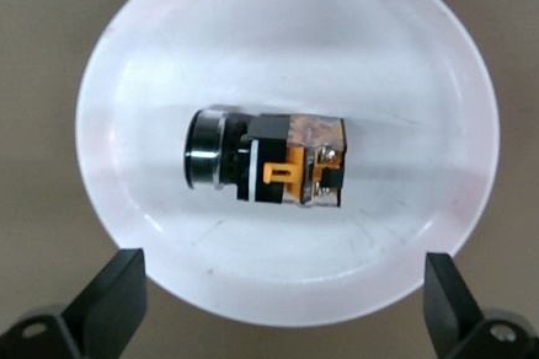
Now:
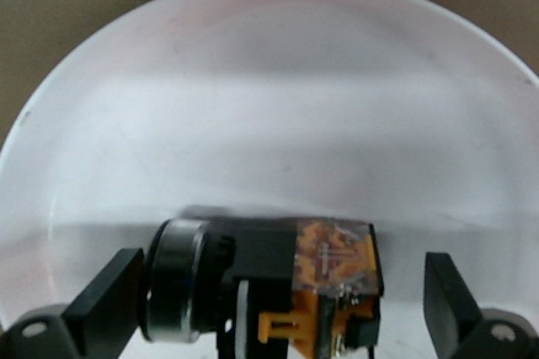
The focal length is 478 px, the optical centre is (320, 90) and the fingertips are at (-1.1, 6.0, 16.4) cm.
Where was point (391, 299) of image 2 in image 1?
[357, 175]
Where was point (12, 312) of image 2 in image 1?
[91, 167]
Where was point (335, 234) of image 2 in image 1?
[316, 123]
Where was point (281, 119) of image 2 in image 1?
[280, 43]
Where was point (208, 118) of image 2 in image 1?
[229, 41]
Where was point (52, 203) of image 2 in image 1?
[118, 100]
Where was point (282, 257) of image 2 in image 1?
[280, 131]
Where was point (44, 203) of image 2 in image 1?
[114, 99]
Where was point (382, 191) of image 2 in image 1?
[350, 95]
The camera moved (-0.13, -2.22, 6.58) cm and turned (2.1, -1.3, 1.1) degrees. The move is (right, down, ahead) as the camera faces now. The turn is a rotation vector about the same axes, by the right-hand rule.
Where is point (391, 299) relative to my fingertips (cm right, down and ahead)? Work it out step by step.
Same point in image 1: (357, 175)
Lens distortion: small
Without the rotation = (357, 175) rotated by (-2.1, 1.3, -1.1) degrees = (370, 193)
Shift in y = 193 − 299 = -106 px
Pixels from centre = 193 − 90 = 103 px
Depth = (focal length × move down − pixels from centre × move ahead) / shift = (478 × (-2.22) − 103 × 6.58) / (-106) = (-1061.16 − 677.74) / (-106) = -1738.9 / (-106) = 16.4 cm
Right of the camera = (x − centre x) × depth / focal length = (391 − 320) × 16.4 / 478 = 2.4 cm
Down from the camera = (y − centre y) × depth / focal length = (299 − 90) × 16.4 / 478 = 7.2 cm
From the fingertips = (right, down, depth) − fingertips = (2.4, 7.2, 16.4) − (-1.1, 6.0, 16.4) = (3.5, 1.2, 0.0) cm
Between the fingers? maybe
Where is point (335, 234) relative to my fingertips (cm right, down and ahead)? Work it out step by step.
Same point in image 1: (316, 123)
Lens distortion: small
Without the rotation = (316, 123) rotated by (-2.1, 1.3, -1.1) degrees = (328, 141)
Shift in y = 141 − 234 = -93 px
Pixels from centre = 141 − 90 = 51 px
Depth = (focal length × move down − pixels from centre × move ahead) / shift = (478 × (-2.22) − 51 × 6.58) / (-93) = (-1061.16 − 335.58) / (-93) = -1396.74 / (-93) = 15.0 cm
Right of the camera = (x − centre x) × depth / focal length = (335 − 320) × 15.0 / 478 = 0.5 cm
Down from the camera = (y − centre y) × depth / focal length = (234 − 90) × 15.0 / 478 = 4.5 cm
From the fingertips = (right, down, depth) − fingertips = (0.5, 4.5, 15.0) − (-1.1, 6.0, 16.4) = (1.6, -1.5, -1.4) cm
Between the fingers? maybe
